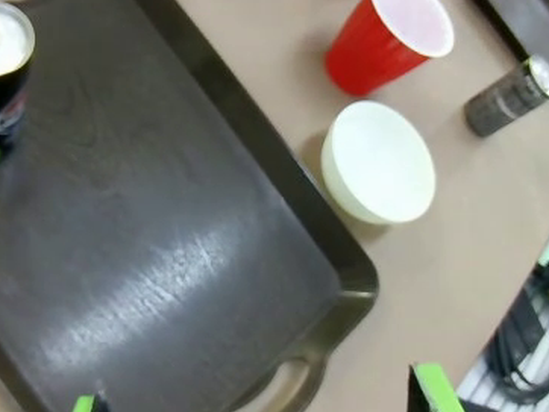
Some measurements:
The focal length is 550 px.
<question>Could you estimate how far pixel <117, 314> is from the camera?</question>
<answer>Around 36.6 cm</answer>
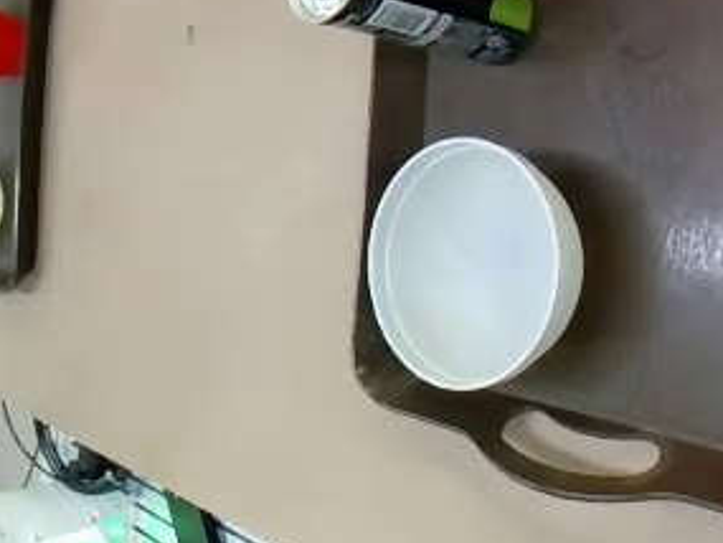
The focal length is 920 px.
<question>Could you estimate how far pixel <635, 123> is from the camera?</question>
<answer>Around 41.0 cm</answer>
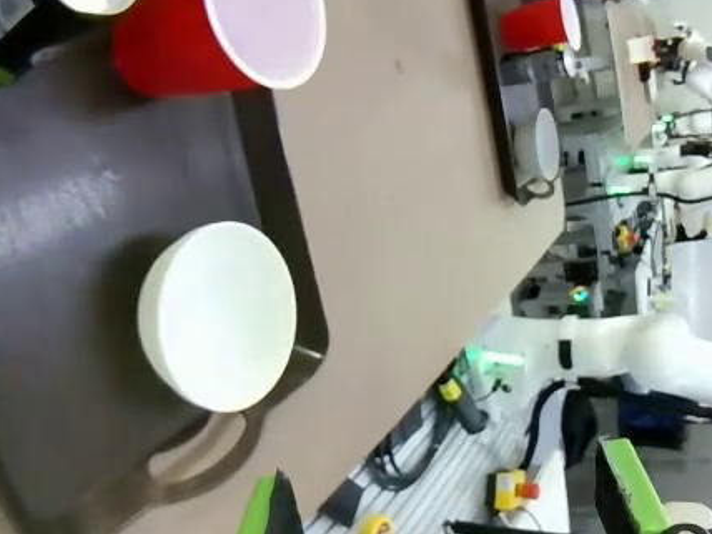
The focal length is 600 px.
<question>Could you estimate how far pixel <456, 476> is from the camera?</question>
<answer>Around 105.9 cm</answer>
